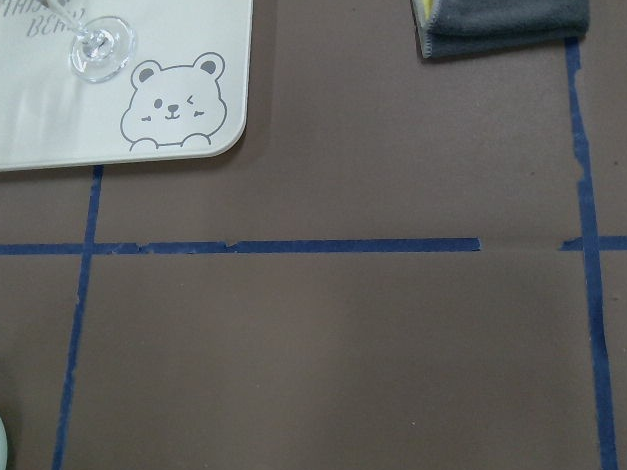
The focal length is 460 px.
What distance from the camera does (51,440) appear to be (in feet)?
1.225

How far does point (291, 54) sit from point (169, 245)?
0.641 ft

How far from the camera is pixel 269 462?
33.4 cm

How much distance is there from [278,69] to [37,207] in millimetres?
255

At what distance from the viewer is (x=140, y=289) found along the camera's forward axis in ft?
1.265

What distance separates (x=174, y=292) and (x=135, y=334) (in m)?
0.047

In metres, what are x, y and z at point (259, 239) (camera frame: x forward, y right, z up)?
(0.372, -0.043, -0.004)

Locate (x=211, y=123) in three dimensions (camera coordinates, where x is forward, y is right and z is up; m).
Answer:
(0.403, -0.089, 0.097)

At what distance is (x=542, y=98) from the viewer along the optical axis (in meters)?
0.347

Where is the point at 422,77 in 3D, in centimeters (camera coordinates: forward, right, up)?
(37.1, 8.8, 12.7)

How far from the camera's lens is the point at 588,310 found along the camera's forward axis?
309 millimetres

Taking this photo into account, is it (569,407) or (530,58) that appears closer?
(569,407)

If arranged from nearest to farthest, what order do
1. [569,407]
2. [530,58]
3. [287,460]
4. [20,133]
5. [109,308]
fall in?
1. [569,407]
2. [287,460]
3. [530,58]
4. [109,308]
5. [20,133]

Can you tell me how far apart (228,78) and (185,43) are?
0.204 feet

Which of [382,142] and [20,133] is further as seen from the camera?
[20,133]

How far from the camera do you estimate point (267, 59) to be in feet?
1.335

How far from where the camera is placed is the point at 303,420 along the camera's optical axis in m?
0.335

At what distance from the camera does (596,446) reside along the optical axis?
11.48 inches

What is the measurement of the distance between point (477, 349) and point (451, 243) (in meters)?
0.076

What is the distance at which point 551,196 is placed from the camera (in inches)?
13.00

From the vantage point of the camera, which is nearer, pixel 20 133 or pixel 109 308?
pixel 109 308

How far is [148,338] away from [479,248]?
267 millimetres

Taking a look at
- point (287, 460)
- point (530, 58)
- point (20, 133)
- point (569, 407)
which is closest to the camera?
point (569, 407)
